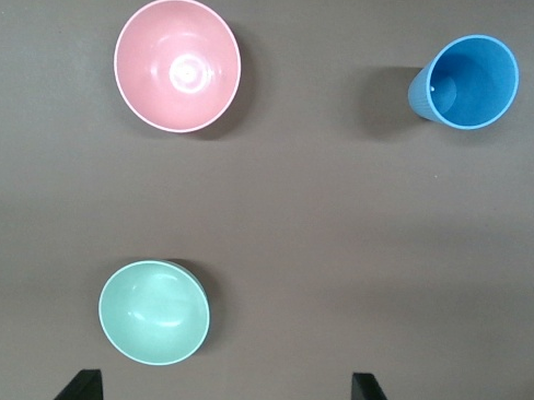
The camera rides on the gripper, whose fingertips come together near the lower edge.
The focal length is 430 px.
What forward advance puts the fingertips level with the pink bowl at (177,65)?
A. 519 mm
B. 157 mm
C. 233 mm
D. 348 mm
D.
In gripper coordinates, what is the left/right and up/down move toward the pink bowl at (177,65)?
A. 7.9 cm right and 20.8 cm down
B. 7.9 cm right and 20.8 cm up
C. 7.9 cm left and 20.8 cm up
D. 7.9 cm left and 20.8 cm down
C.
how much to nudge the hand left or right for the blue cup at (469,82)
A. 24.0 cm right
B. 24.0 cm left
A.
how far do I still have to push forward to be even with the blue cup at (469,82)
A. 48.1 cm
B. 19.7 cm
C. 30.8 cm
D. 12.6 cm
C.
